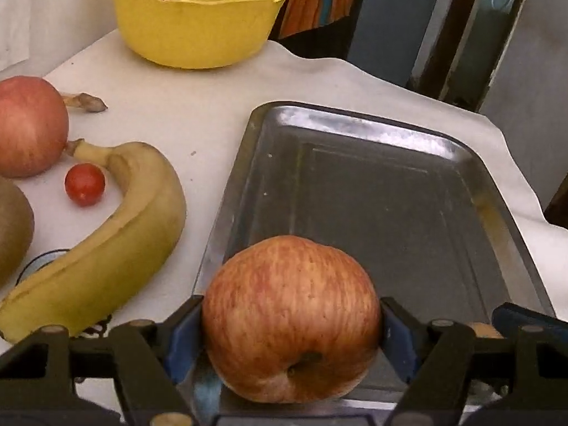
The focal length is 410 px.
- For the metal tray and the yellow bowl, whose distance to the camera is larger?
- the yellow bowl
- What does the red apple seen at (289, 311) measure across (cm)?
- approx. 5.6 cm
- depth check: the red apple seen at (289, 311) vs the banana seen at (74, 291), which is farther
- the banana
